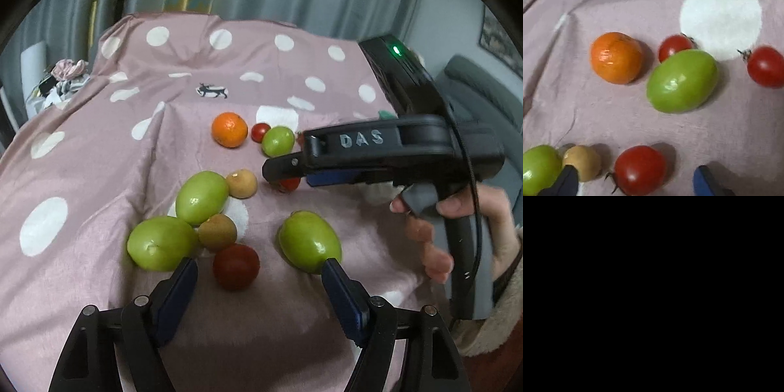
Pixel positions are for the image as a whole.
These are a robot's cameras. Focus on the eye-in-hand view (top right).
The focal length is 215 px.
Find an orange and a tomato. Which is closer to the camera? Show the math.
Orange: pixel (616, 57), depth ~ 15.0 cm
Tomato: pixel (640, 170), depth ~ 11.6 cm
Compare the depths: 11.6 < 15.0
Answer: tomato
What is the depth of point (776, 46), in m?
0.128
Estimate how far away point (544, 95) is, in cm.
19.1
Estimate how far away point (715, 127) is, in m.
0.132
